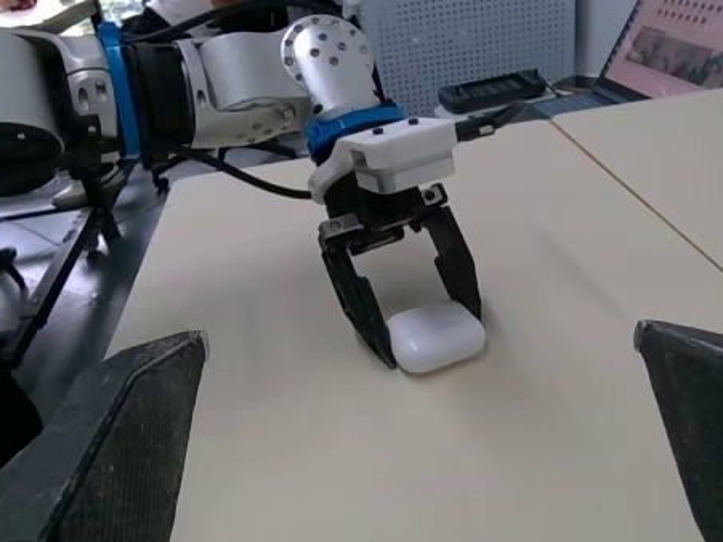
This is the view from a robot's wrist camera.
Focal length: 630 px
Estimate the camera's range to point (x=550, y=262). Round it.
around 16 in
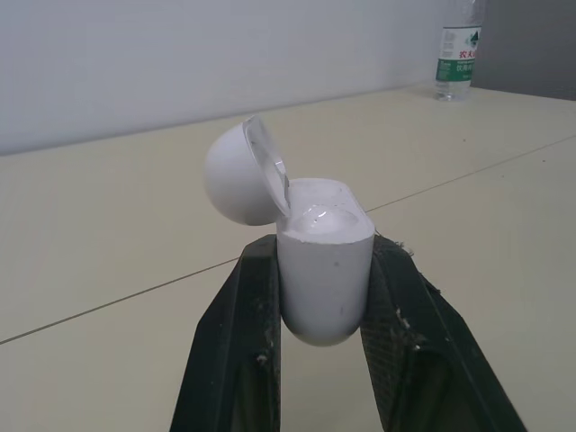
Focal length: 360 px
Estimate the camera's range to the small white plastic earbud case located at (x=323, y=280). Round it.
around 3 in
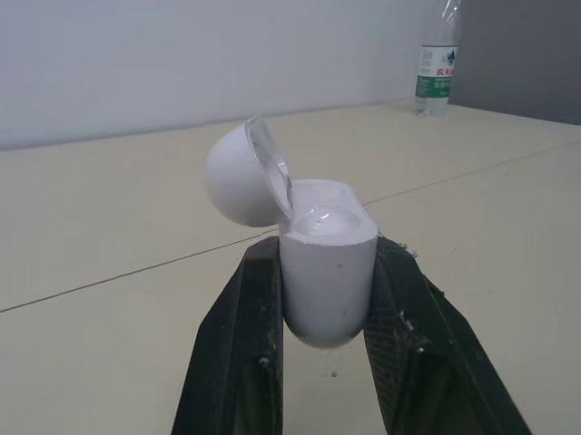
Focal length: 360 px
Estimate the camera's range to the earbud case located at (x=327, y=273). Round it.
around 3 in
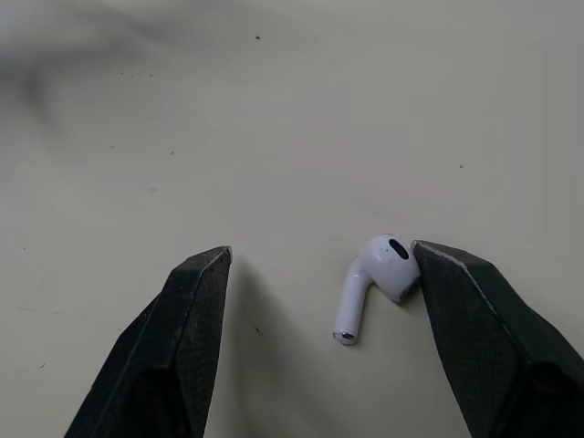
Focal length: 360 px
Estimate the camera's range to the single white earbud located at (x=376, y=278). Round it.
around 4 in
